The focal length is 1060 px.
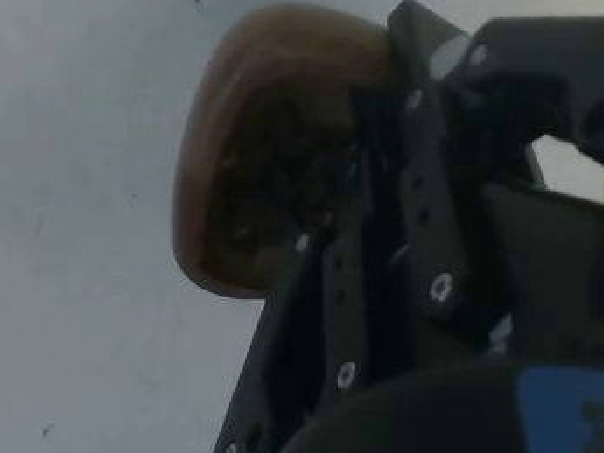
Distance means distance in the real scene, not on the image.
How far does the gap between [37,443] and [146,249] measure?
0.192m

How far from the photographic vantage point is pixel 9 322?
0.543 metres

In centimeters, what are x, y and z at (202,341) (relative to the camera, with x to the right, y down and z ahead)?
(-5.2, 6.0, 55.6)

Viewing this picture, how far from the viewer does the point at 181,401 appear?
23.47 inches

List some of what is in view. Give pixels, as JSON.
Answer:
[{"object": "cup", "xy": [242, 151]}]

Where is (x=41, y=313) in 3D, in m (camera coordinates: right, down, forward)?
(-0.132, 0.044, 0.537)

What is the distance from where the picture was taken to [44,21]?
15.91 inches

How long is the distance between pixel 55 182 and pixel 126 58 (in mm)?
80

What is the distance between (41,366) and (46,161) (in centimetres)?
15.6

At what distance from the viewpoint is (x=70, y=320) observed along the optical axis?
1.779 feet

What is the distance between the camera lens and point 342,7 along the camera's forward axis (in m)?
0.400

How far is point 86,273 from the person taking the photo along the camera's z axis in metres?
0.514

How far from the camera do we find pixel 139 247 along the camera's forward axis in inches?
19.70

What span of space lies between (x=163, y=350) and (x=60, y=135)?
15.7cm

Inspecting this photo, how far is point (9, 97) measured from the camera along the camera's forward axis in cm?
43.1
